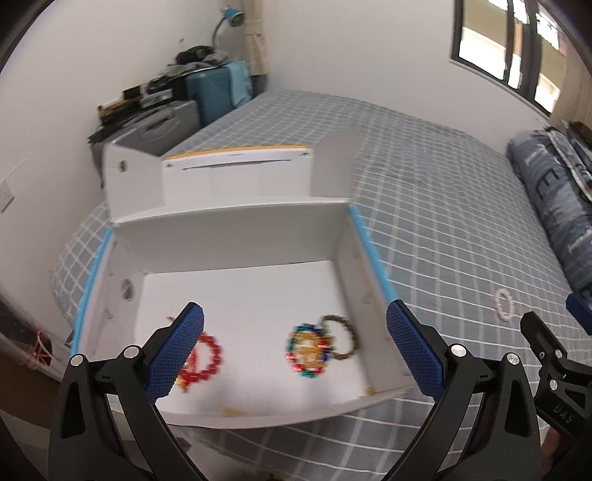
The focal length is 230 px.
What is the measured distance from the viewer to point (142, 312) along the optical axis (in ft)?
0.93

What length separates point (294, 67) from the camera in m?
0.97

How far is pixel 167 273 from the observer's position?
33.3cm

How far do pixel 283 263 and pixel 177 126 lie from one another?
76.4 centimetres

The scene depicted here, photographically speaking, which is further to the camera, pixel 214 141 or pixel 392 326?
pixel 214 141

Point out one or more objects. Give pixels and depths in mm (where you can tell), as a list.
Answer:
- red bead bracelet (207, 355)
- brown bead bracelet (342, 337)
- pale pink bracelet (504, 303)
- open white cardboard box (237, 237): 303 mm
- multicoloured bead bracelet (307, 352)

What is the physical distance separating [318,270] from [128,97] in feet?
3.15

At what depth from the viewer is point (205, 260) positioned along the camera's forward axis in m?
0.33

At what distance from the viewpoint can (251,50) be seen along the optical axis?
0.83 metres

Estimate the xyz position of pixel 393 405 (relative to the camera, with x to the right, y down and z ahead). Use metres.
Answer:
(0.126, 0.207, 0.215)

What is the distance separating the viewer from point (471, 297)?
1.045 feet

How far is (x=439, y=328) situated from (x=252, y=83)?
4.626 ft

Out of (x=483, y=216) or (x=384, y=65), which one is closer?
(x=483, y=216)

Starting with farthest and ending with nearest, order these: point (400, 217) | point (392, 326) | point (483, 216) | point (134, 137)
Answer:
1. point (134, 137)
2. point (483, 216)
3. point (400, 217)
4. point (392, 326)

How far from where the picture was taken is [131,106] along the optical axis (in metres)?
0.60

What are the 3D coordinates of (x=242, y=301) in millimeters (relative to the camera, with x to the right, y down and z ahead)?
(-74, 85, 314)

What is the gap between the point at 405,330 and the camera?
0.282 ft

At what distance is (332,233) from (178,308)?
0.25 meters
